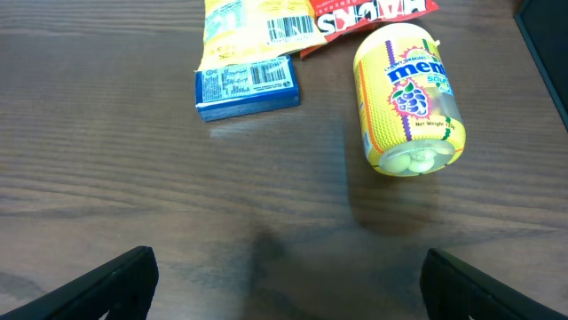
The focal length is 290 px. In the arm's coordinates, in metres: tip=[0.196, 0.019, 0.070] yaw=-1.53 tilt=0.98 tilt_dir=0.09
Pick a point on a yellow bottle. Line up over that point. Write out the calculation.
Yellow bottle: pixel (408, 98)
Spot straight below the gripper: (294, 290)
Offset right in the picture ≈ 0.065 m
Offset up in the picture ≈ 0.089 m
Picture right, in the arm's axes = (cos(yaw), sin(yaw)) = (cos(-1.53), sin(-1.53)) = (0.041, -0.999)
Picture up, in the arm's axes = (-sin(yaw), cos(yaw)) = (0.999, 0.041)
Move = offset right × picture right + offset up × picture up = 0.065 × (0.041, -0.999) + 0.089 × (0.999, 0.041) = (0.092, -0.061) m
Goal = tip + move = (0.196, 0.019) + (0.092, -0.061) = (0.288, -0.042) m
Length of the move = √(0.092² + (-0.061)²) = 0.110 m
Lined up before the move (within 0.02 m)? 0.110 ≥ 0.02, so no
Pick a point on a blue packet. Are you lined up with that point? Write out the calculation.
Blue packet: pixel (246, 85)
Spot straight below the gripper: (294, 290)
Offset right in the picture ≈ -0.034 m
Offset up in the picture ≈ 0.137 m
Picture right, in the arm's axes = (cos(yaw), sin(yaw)) = (cos(-1.53), sin(-1.53)) = (0.041, -0.999)
Picture up, in the arm's axes = (-sin(yaw), cos(yaw)) = (0.999, 0.041)
Move = offset right × picture right + offset up × picture up = -0.034 × (0.041, -0.999) + 0.137 × (0.999, 0.041) = (0.135, 0.040) m
Goal = tip + move = (0.196, 0.019) + (0.135, 0.040) = (0.331, 0.059) m
Length of the move = √(0.135² + 0.040²) = 0.141 m
Lined up (within 0.02 m)? 0.141 ≥ 0.02, so no
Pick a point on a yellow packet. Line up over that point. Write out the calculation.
Yellow packet: pixel (259, 22)
Spot straight below the gripper: (294, 290)
Offset right in the picture ≈ -0.028 m
Offset up in the picture ≈ 0.196 m
Picture right, in the arm's axes = (cos(yaw), sin(yaw)) = (cos(-1.53), sin(-1.53)) = (0.041, -0.999)
Picture up, in the arm's axes = (-sin(yaw), cos(yaw)) = (0.999, 0.041)
Move = offset right × picture right + offset up × picture up = -0.028 × (0.041, -0.999) + 0.196 × (0.999, 0.041) = (0.195, 0.036) m
Goal = tip + move = (0.196, 0.019) + (0.195, 0.036) = (0.391, 0.055) m
Length of the move = √(0.195² + 0.036²) = 0.198 m
Lined up before the move (within 0.02 m)? 0.198 ≥ 0.02, so no
